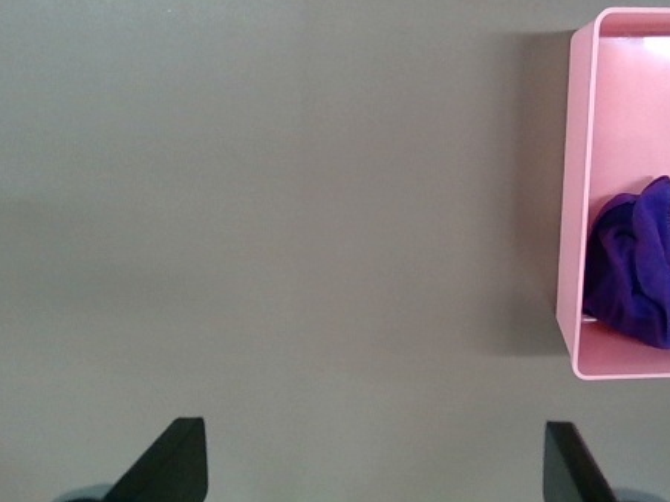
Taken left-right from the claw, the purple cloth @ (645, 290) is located 222mm right.
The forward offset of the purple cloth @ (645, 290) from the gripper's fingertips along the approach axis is 359mm.
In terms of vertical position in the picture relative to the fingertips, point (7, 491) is further down.
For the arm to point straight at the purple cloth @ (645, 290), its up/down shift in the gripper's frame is 42mm down.
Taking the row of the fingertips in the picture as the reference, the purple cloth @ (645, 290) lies above it.
